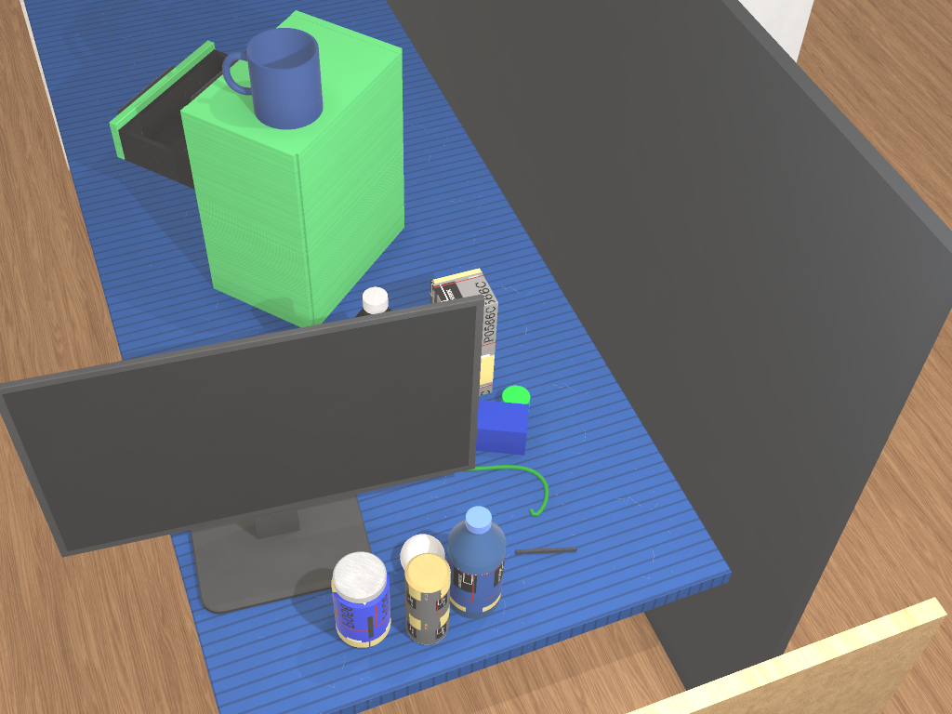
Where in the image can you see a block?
(502, 427)

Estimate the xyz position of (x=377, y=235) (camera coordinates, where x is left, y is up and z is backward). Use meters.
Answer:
(0.152, 0.188, -1.885)

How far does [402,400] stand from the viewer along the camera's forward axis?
1.415 metres

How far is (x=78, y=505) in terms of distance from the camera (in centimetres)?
139.3

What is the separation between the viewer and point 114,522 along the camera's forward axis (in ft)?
4.710

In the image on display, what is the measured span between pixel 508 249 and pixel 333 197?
35.5 cm

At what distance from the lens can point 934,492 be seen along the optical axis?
2527mm

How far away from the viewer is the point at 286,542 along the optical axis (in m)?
1.563

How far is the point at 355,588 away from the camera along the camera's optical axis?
139.6 centimetres

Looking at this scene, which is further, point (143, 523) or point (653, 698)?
point (653, 698)

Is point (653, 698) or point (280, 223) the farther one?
point (653, 698)

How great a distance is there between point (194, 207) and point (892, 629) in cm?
129.3

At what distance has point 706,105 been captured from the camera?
1.588 meters

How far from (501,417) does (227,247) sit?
48.0 centimetres

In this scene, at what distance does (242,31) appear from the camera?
2302 millimetres

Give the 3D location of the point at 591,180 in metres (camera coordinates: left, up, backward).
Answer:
(-0.192, 0.292, -2.009)

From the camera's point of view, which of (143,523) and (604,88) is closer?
(143,523)

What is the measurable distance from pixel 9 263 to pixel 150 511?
1.645 m
